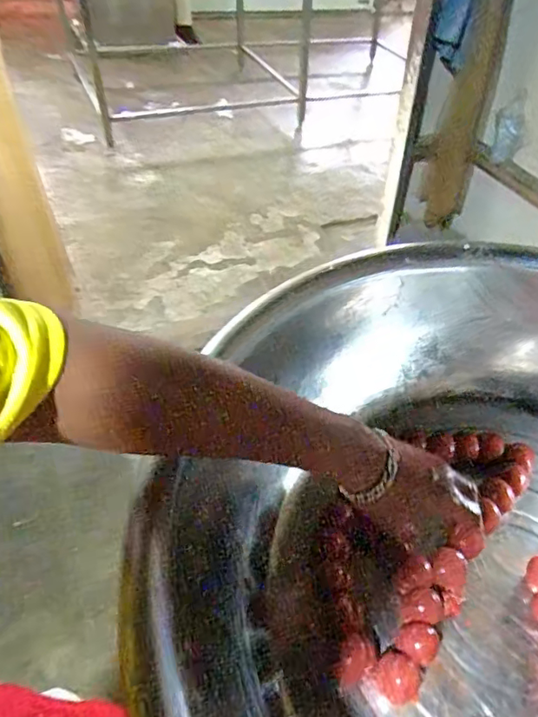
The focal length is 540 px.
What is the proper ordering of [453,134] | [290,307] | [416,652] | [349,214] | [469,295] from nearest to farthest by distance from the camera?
[416,652] < [290,307] < [469,295] < [453,134] < [349,214]

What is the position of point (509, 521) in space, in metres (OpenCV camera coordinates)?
(0.268, 0.180, 0.577)

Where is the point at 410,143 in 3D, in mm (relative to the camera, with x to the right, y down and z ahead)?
(430, -651, 1562)

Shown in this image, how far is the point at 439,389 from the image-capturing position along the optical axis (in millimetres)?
674

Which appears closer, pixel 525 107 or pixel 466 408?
pixel 466 408

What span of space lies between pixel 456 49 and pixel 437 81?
111 mm

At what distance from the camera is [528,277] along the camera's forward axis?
0.605 meters

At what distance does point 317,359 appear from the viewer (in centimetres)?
60.6

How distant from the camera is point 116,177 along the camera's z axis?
2443 millimetres

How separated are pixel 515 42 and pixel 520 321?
1.096 meters

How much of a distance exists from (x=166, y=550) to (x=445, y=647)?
26.8 cm

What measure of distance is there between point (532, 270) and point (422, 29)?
3.505ft

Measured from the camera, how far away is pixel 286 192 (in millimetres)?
2322

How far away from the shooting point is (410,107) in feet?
4.738

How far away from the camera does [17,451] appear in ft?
4.603

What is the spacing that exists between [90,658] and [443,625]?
3.181 feet

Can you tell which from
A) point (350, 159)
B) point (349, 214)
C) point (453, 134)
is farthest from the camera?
point (350, 159)

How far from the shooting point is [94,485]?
4.591ft

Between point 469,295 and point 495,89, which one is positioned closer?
point 469,295

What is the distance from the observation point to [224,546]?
0.527m

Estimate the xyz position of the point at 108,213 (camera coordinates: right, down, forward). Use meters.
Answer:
(-0.640, -0.603, 2.311)

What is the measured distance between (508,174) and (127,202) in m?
1.561

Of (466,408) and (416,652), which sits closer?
(416,652)
